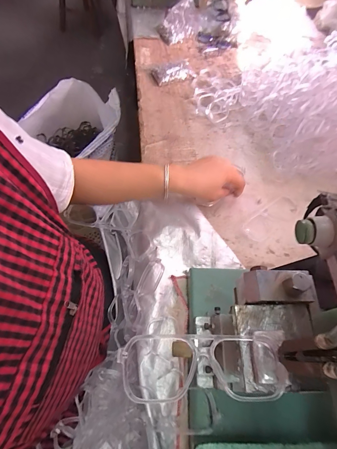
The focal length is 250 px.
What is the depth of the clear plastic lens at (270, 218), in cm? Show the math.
Endpoints: (244, 234), (295, 205)
Actual span: about 12.3 cm
Span in the image = sqrt((295 - 244)^2 + (234 - 205)^2) = 59 px
Depth = focal length * actual span / span in the image = 250 * 12.3 / 59 = 52.1 cm
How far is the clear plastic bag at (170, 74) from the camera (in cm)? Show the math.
Endpoints: (152, 77), (191, 68)
Actual span: about 11.5 cm
Span in the image = sqrt((191 - 152)^2 + (77 - 68)^2) = 40 px
Depth = focal length * actual span / span in the image = 250 * 11.5 / 40 = 71.9 cm
